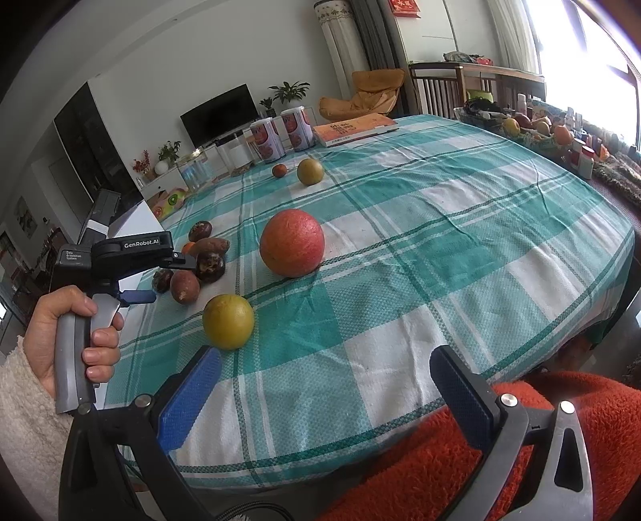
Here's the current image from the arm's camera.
[INFO] real distance pixel (406, 310) to pixel (256, 460): 0.17 meters
[INFO] pixel (456, 262) vs pixel (534, 306) farther: Pixel (456, 262)
[INFO] pixel (121, 287) depth estimate: 0.33 meters
[INFO] closer to camera (pixel (256, 460) vs pixel (422, 193)): Pixel (256, 460)
